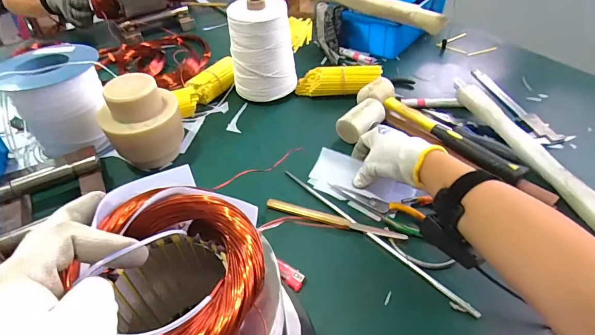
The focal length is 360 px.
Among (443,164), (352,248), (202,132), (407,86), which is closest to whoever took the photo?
(443,164)

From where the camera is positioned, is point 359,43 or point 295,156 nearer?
point 295,156

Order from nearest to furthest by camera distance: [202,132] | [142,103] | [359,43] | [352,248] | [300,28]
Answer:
[352,248] < [142,103] < [202,132] < [359,43] < [300,28]

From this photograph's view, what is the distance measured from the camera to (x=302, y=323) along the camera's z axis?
0.38 meters

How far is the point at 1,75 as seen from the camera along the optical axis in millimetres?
521

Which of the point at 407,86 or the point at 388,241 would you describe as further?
the point at 407,86

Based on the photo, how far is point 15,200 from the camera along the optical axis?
491 millimetres

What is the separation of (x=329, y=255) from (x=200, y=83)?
406 mm

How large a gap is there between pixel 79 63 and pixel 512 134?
65.9cm

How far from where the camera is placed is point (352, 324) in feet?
1.26

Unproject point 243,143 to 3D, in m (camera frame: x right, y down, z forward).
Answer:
(-0.090, -0.041, 0.610)

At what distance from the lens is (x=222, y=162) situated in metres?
0.58

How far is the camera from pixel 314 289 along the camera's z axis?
1.359ft

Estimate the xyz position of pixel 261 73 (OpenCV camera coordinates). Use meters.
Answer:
(-0.064, -0.166, 0.642)

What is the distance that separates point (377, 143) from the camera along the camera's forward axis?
47.0 cm

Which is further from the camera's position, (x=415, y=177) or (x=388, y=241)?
(x=388, y=241)

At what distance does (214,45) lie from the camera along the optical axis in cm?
96.2

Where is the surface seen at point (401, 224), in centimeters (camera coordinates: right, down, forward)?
(13.5, 7.4, 47.1)

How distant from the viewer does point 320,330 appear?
0.38m

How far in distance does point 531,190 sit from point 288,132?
0.37 metres

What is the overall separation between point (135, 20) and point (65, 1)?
0.496ft

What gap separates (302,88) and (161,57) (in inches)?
13.74

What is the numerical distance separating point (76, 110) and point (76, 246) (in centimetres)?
45.0
